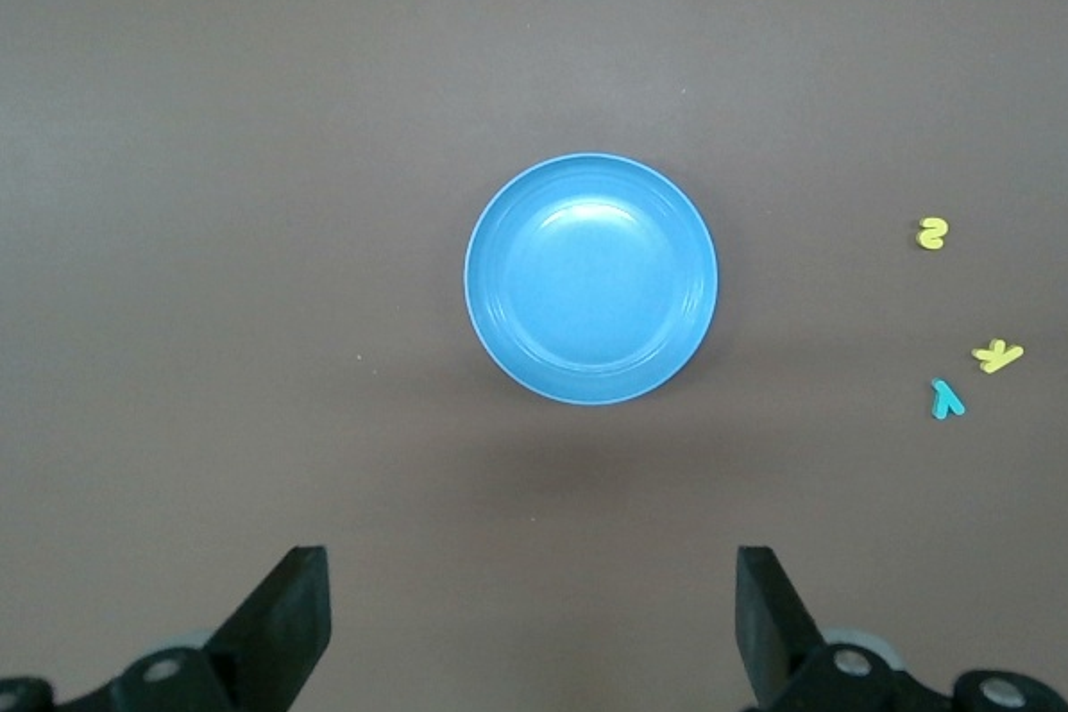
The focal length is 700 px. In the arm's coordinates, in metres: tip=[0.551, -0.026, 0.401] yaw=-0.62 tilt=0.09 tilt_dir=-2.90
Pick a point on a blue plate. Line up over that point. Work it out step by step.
Blue plate: pixel (591, 278)
Going straight down, the gripper lands at: (595, 298)
Gap right in the image ≈ -0.003 m
Gap up in the image ≈ 0.016 m
Image right, in the arm's axes = (cos(yaw), sin(yaw)) = (cos(-0.62), sin(-0.62)) = (0.814, -0.581)
Image up, in the arm's axes = (-sin(yaw), cos(yaw)) = (0.581, 0.814)
Move = gap right × image right + gap up × image up = -0.003 × (0.814, -0.581) + 0.016 × (0.581, 0.814) = (0.007, 0.015) m
Target = tip + move = (0.551, -0.026) + (0.007, 0.015) = (0.558, -0.011) m
Length of the move = √(0.007² + 0.015²) = 0.017 m
Lined up before the move (within 0.02 m)? 0.017 < 0.02, so yes
